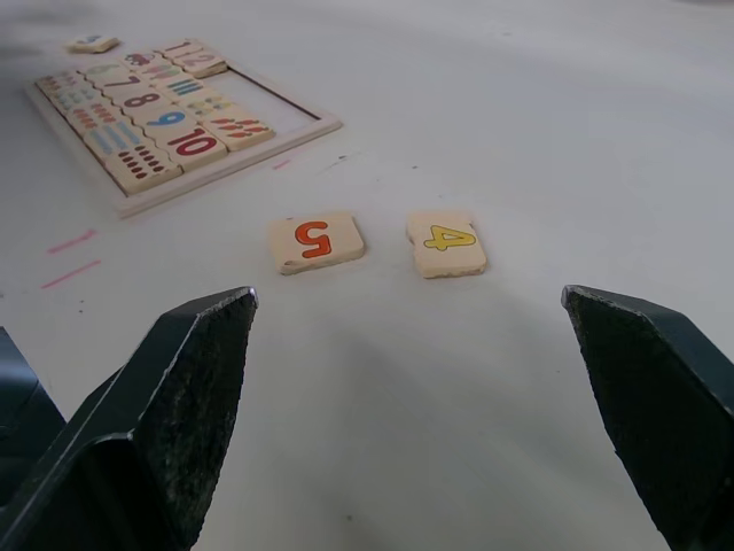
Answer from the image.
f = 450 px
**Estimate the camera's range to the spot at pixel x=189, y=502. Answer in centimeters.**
6.7 centimeters

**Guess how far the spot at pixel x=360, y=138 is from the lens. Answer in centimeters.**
24.4 centimeters

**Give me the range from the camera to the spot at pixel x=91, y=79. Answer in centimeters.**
30.6 centimeters

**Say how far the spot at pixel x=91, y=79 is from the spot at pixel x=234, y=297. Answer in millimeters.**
304 millimeters

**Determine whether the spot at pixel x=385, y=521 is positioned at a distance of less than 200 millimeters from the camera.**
Yes

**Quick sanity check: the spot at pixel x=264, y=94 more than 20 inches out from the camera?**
No

